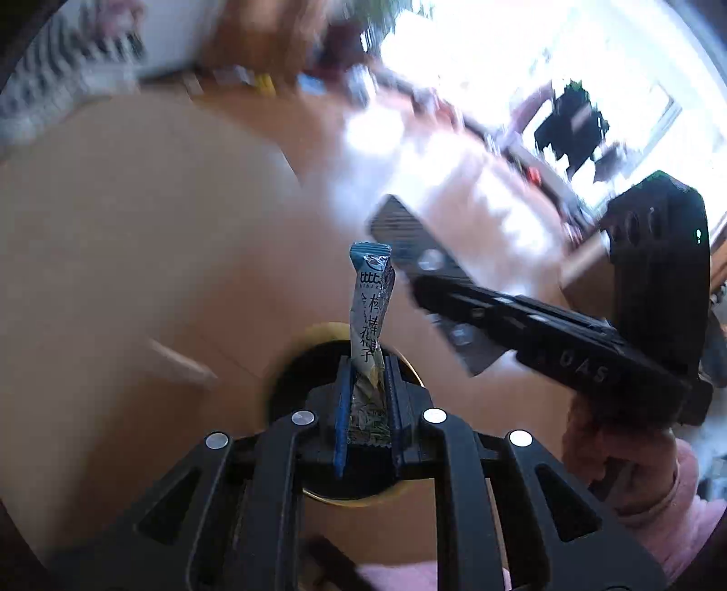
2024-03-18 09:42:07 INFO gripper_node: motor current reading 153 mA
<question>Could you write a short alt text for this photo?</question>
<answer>A black gripper holds a slim printed packet above a floor in a bright, blurry room.</answer>
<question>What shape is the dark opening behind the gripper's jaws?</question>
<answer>It is round, with a pale rim.</answer>
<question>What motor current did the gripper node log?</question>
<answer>153 mA</answer>
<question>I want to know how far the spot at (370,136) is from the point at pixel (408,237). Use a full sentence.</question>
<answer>Between the spot at (370,136) and the point at pixel (408,237), the distance is 5.3 ft.</answer>
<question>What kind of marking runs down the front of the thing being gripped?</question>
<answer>Dark characters, which look Chinese, run down its pale front.</answer>
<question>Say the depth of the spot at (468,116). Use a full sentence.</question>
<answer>Seen from the camera, the spot at (468,116) lies at a depth of 7.6 ft.</answer>
